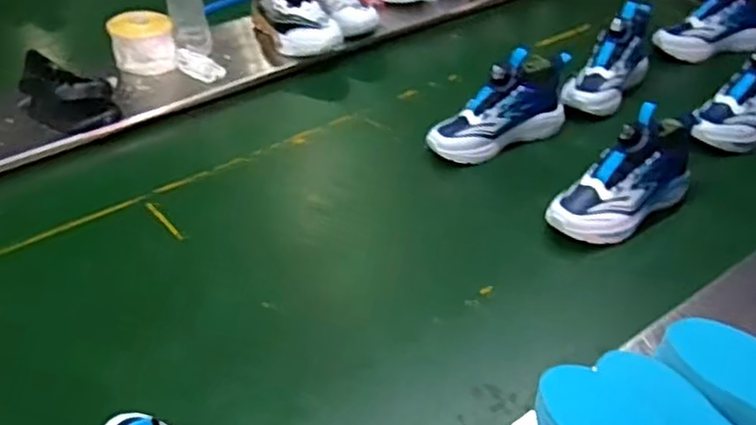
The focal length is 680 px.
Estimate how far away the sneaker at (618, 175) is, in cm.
87.2
